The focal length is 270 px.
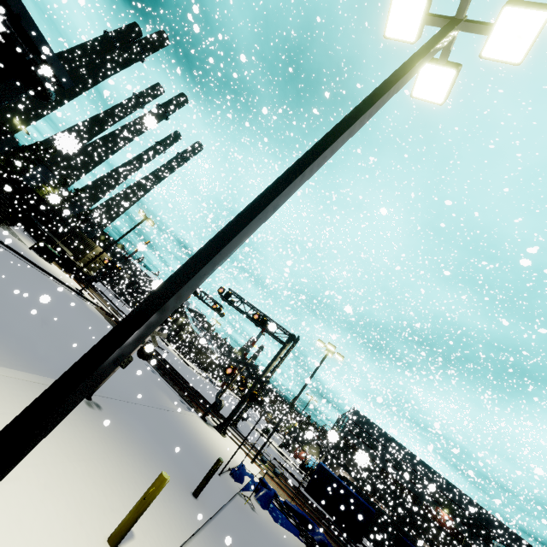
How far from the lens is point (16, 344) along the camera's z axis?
837cm

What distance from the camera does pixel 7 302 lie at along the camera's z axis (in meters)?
10.7

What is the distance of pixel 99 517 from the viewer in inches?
188

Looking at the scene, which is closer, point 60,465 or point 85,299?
point 60,465

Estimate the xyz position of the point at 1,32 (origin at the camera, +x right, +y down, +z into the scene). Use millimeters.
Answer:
(-15396, -13608, 15469)

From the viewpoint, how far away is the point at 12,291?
1222 centimetres

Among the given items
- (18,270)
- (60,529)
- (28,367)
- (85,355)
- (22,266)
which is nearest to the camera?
(85,355)

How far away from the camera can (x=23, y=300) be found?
1227 centimetres

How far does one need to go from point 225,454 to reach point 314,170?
55.5ft

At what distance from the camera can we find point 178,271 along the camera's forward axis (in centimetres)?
238

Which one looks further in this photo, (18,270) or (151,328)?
(18,270)

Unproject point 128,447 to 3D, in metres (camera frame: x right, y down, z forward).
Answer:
(-4.05, 4.86, 7.64)

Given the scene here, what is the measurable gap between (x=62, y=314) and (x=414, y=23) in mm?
19006

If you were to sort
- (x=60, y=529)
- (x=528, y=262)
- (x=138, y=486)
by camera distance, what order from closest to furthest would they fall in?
(x=528, y=262)
(x=60, y=529)
(x=138, y=486)

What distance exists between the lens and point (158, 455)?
870 cm

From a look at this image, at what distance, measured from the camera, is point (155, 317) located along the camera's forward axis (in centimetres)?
222

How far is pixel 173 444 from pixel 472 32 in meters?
14.1

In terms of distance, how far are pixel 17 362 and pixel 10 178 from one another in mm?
45653

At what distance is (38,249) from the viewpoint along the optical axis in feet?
80.5

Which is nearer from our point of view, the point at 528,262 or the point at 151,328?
the point at 151,328

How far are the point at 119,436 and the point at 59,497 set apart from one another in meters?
3.54

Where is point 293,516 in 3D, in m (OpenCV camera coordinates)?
(1.06, 12.82, 14.42)

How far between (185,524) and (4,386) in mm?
5189
